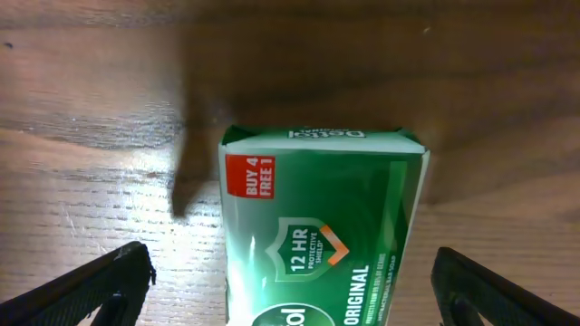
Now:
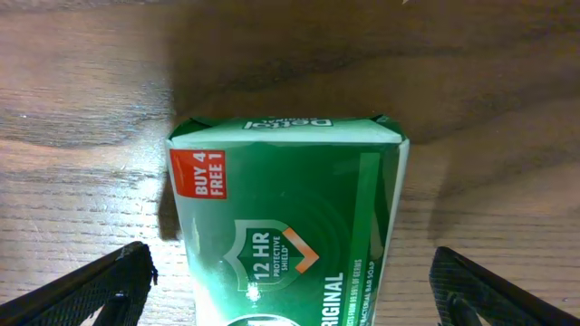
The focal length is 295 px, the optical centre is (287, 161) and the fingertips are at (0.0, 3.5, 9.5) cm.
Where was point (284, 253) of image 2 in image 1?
[319, 247]
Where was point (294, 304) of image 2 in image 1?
[324, 294]
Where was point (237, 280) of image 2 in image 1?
[276, 271]
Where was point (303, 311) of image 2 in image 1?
[331, 300]
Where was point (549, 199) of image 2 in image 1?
[543, 205]
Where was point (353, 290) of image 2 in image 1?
[376, 281]
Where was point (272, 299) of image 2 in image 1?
[305, 289]
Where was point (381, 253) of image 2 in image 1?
[401, 249]
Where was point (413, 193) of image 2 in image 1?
[424, 196]
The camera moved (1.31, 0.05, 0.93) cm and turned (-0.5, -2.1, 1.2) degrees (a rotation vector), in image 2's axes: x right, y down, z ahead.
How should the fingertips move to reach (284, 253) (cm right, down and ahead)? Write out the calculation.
Match in image 1: (319, 247)
Lens distortion: small
Corrected for the turn = (319, 247) rotated by (0.5, 2.1, -1.2) degrees = (332, 244)
Disparity in x = 332 - 284 = 48 px
Pixels from centre = 332 - 287 = 45 px
Depth = (focal length * move right - pixels from centre * move ahead) / disparity = (295 * 1.31 - 45 * 0.93) / 48 = (386.45 - 41.85) / 48 = 344.6 / 48 = 7.2 cm
Right of the camera = (x - centre x) * depth / focal length = (284 - 287) * 7.2 / 295 = -0.1 cm
Down from the camera = (y - centre y) * depth / focal length = (253 - 161) * 7.2 / 295 = 2.2 cm
From the fingertips = (right, down, depth) - fingertips = (-0.1, 2.2, 7.2) - (0.0, 3.5, 9.5) = (-0.1, -1.3, -2.3) cm
Between the fingers? no
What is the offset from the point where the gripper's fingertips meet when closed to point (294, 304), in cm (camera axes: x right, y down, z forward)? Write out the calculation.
Match in image 1: (324, 294)
Lens distortion: small
Corrected for the turn = (324, 294) rotated by (0.5, 2.1, -1.2) degrees = (338, 291)
Disparity in x = 338 - 294 = 44 px
Pixels from centre = 338 - 287 = 51 px
Depth = (focal length * move right - pixels from centre * move ahead) / disparity = (295 * 1.31 - 51 * 0.93) / 44 = (386.45 - 47.43) / 44 = 339.02 / 44 = 7.7 cm
Right of the camera = (x - centre x) * depth / focal length = (294 - 287) * 7.7 / 295 = 0.2 cm
Down from the camera = (y - centre y) * depth / focal length = (304 - 161) * 7.7 / 295 = 3.7 cm
From the fingertips = (right, down, depth) - fingertips = (0.2, 3.7, 7.7) - (0.0, 3.5, 9.5) = (0.2, 0.2, -1.8) cm
Between the fingers? yes
